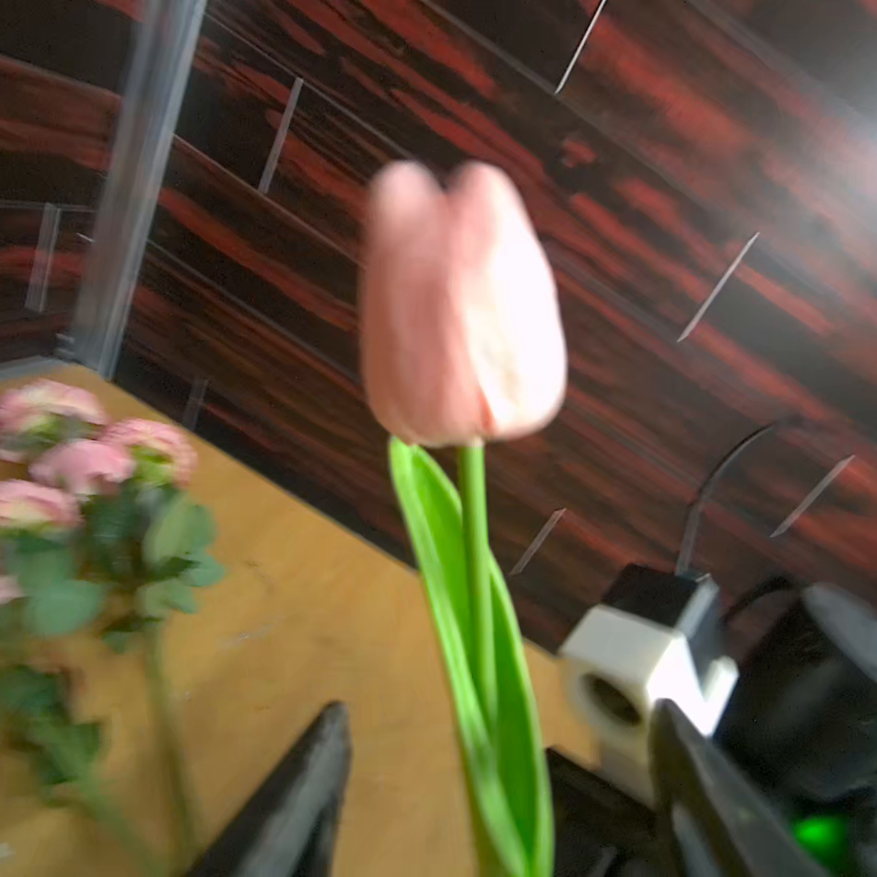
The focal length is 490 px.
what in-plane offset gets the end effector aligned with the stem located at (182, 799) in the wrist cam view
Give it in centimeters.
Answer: left: 19.2 cm / down: 23.7 cm
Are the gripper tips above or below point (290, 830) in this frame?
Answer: above
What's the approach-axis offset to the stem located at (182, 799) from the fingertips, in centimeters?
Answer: 11.8 cm
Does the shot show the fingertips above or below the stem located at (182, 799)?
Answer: above
